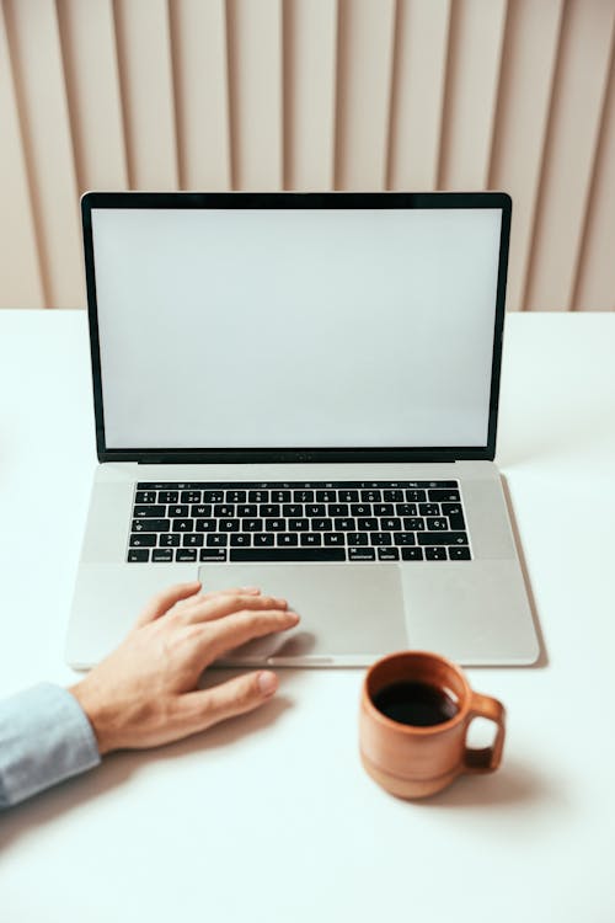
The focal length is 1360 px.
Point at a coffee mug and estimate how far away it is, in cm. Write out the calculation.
Pixel: (422, 724)
Edge pixels: (383, 657), (455, 777)
Size in the image = √((455 − 383)² + (777 − 657)²) = 140 px
Real size ≈ 9.4 cm
Distance = focal length × real size ÷ size in the image = 1360 × 9.4 ÷ 140 = 91.3 cm
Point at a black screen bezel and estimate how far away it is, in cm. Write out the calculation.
Pixel: (295, 203)
Edge pixels: (89, 314), (502, 310)
Size in the image = √((502 − 89)² + (314 − 310)²) = 413 px
Real size ≈ 33.8 cm
Distance = focal length × real size ÷ size in the image = 1360 × 33.8 ÷ 413 = 111.3 cm
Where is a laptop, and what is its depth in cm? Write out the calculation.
Pixel: (304, 421)
Edge pixels: (208, 196), (400, 646)
Size in the image = √((400 − 208)² + (646 − 196)²) = 489 px
Real size ≈ 40.8 cm
Distance = focal length × real size ÷ size in the image = 1360 × 40.8 ÷ 489 = 113.5 cm
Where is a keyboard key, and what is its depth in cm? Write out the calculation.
Pixel: (287, 554)
Edge pixels: (230, 554), (345, 554)
Size in the image = 345 − 230 = 115 px
Real size ≈ 9.1 cm
Distance = focal length × real size ÷ size in the image = 1360 × 9.1 ÷ 115 = 107.6 cm
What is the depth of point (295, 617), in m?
1.020
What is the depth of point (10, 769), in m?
0.916
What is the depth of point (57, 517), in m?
1.147
